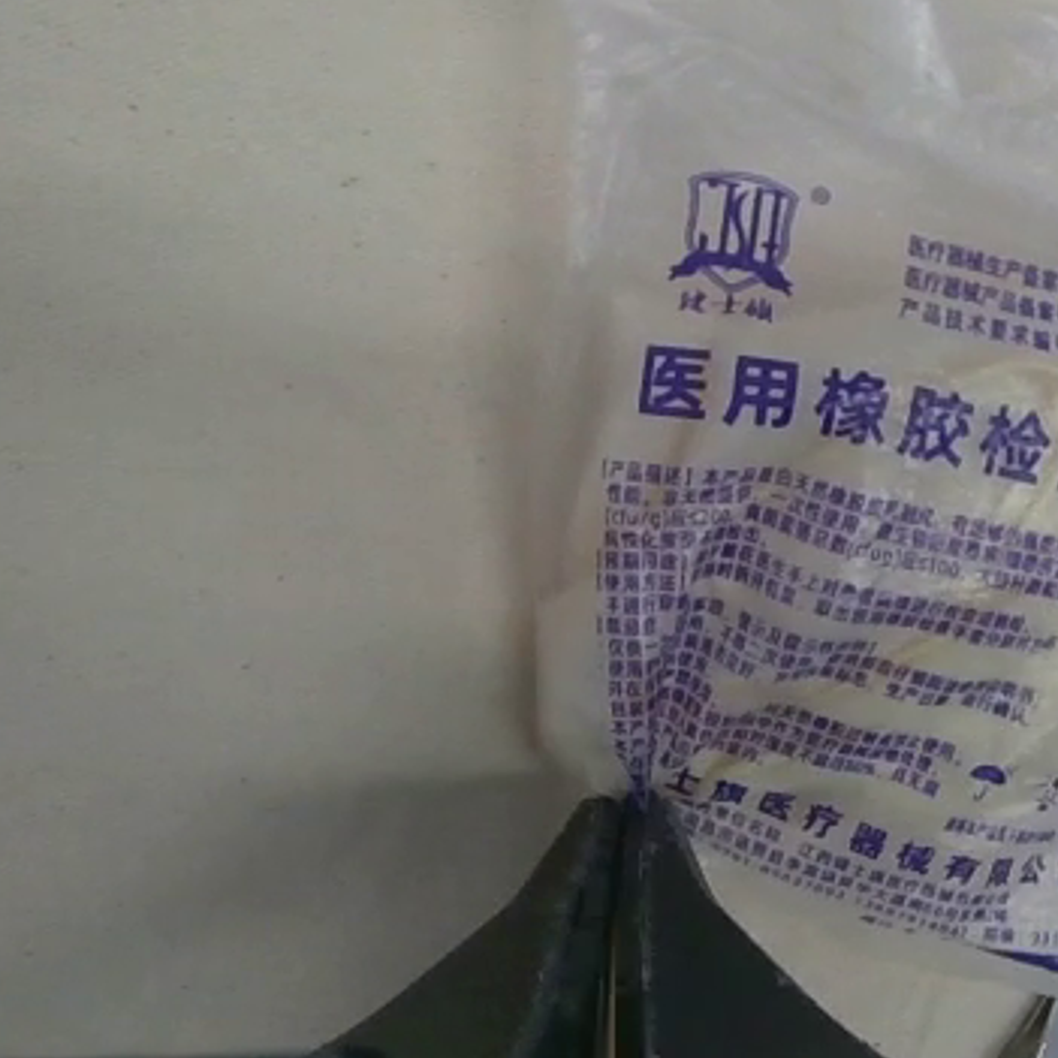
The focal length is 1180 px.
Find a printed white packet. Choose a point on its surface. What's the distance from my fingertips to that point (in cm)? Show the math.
Where the fingertips would meet: pixel (629, 813), depth: about 14.8 cm
Printed white packet: pixel (981, 305), depth: about 13.4 cm
Forward = object depth - fingertip depth = 13.4 - 14.8 = -1.4 cm
Right of the fingertips: about 4.1 cm
Down from the fingertips: about -6.0 cm
Straight-line distance = sqrt(forward^2 + right^2 + down^2) = sqrt((-1.4)^2 + 4.1^2 + (-6.0)^2) = 7.4 cm
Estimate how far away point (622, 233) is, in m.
0.134
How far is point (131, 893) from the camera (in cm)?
13.8
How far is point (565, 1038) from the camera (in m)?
0.078
